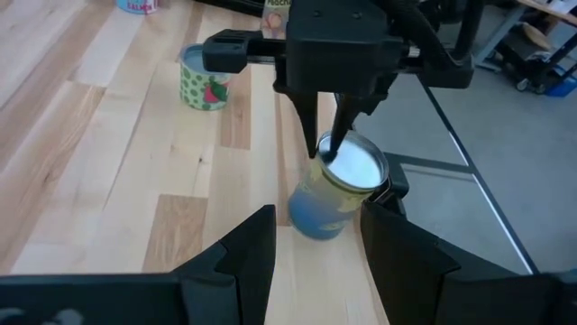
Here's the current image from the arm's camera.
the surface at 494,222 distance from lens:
171 cm.
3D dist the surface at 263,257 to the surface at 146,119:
32 cm.
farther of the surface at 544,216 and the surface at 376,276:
The surface at 544,216.
